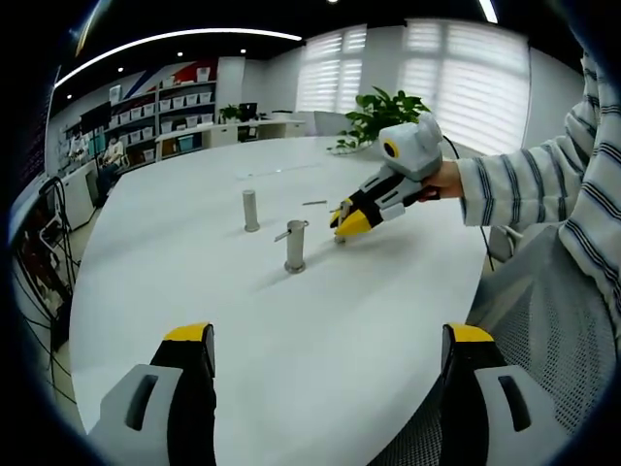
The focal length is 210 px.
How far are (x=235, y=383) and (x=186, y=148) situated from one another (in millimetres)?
5098

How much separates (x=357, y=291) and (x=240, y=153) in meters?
0.775

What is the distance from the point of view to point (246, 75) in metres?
3.815

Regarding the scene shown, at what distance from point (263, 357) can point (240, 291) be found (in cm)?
8.6

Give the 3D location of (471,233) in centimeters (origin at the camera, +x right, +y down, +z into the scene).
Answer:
(35.1, -0.9, 40.2)

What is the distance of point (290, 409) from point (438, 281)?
25.2 cm

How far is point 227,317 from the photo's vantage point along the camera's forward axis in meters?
0.187

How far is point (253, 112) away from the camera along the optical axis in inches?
120.34

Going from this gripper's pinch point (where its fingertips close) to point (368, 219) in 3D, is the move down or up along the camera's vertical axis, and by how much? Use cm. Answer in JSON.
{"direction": "up", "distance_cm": 8.1}

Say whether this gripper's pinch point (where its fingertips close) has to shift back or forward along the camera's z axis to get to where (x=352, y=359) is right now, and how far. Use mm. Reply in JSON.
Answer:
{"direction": "forward", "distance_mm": 52}

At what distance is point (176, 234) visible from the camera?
0.287 m

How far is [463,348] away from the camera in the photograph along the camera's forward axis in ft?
0.229

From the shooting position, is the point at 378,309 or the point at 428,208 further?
the point at 428,208

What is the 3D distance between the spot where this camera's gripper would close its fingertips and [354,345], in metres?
0.085

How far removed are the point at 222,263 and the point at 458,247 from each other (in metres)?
0.413

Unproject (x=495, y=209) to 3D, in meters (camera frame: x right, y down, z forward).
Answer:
(0.245, -0.040, 0.218)

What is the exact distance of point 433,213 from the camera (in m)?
0.460

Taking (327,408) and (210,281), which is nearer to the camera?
(327,408)

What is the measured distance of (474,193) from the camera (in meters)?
0.225

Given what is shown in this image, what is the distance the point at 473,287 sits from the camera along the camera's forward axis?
0.255 meters

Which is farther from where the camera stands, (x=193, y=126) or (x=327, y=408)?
(x=193, y=126)

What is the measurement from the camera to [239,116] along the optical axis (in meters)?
2.758

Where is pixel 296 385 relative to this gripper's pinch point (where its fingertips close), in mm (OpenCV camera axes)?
(-28, 69, 25)

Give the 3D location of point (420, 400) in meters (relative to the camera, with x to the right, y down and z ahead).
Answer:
(0.088, 0.150, 0.129)

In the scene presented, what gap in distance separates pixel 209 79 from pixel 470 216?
5.577 m

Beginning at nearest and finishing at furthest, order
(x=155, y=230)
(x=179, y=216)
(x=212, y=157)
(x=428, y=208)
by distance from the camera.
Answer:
(x=155, y=230) < (x=179, y=216) < (x=428, y=208) < (x=212, y=157)

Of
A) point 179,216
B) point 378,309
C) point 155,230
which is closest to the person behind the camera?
point 378,309
